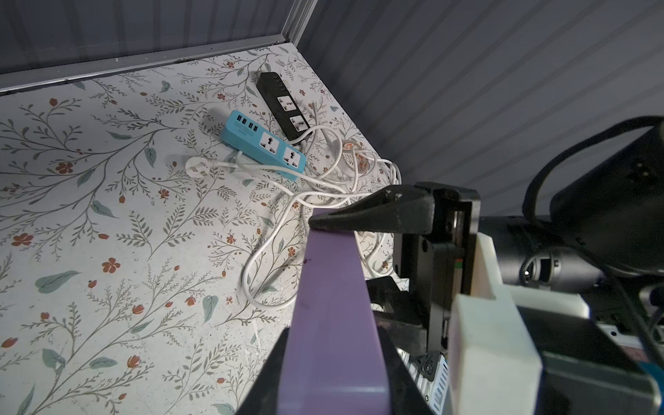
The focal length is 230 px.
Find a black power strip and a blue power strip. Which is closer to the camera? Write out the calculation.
Black power strip: at (291, 120), depth ≈ 50.5 cm
Blue power strip: at (245, 136), depth ≈ 41.3 cm
Comparison: 41.3 < 50.5
Answer: blue power strip
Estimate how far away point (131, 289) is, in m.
0.288
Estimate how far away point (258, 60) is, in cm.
55.3
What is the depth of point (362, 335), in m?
0.076
